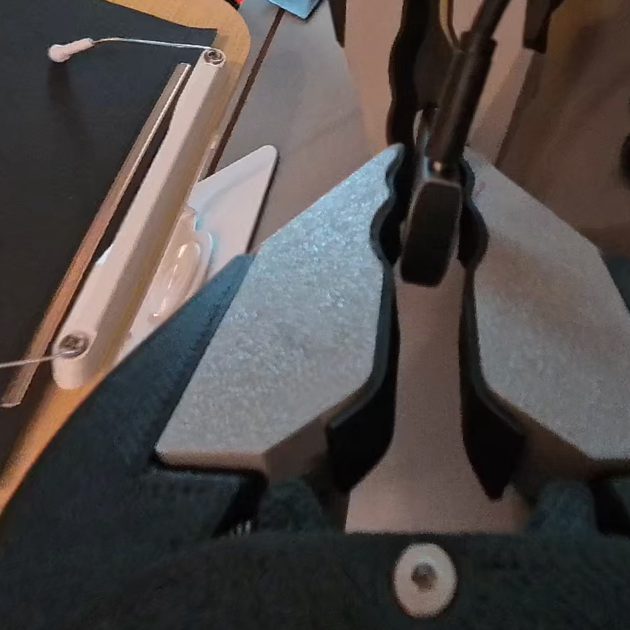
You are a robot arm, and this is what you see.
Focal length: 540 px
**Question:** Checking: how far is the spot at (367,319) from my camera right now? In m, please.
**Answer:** 0.085 m, roughly.

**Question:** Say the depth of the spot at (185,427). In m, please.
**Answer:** I'd estimate 0.076 m.

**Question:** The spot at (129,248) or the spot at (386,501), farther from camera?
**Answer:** Probably the spot at (129,248).

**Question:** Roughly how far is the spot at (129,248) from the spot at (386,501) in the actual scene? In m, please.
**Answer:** The distance is about 0.177 m.

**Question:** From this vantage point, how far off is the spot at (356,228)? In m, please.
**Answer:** Looks like 0.101 m.

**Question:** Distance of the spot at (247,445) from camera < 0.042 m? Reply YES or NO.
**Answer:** NO.

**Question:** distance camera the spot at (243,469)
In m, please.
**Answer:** Maybe 0.072 m.

